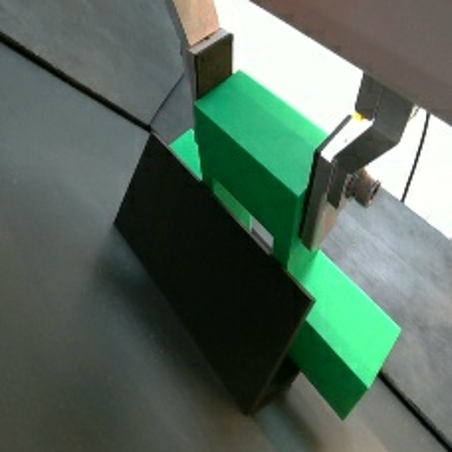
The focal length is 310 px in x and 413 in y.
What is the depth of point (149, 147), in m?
0.181
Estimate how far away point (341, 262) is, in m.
0.386
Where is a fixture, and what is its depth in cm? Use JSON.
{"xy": [199, 280], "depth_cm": 15.5}
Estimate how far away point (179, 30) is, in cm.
13.4
